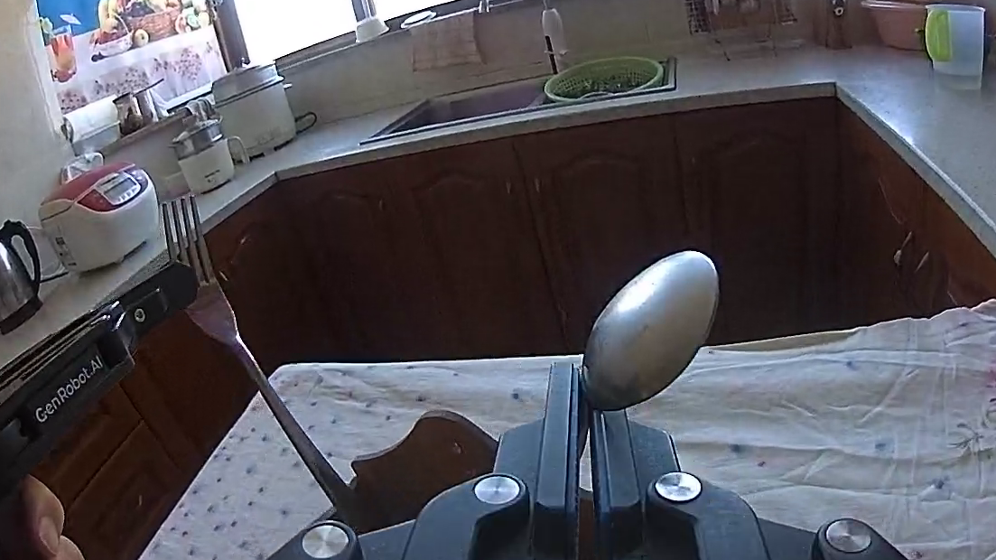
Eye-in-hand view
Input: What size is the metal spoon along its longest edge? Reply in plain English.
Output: It comes to about 1.5 inches.
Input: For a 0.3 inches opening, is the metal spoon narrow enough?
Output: no
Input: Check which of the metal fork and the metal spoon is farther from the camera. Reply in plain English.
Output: The metal fork is further.
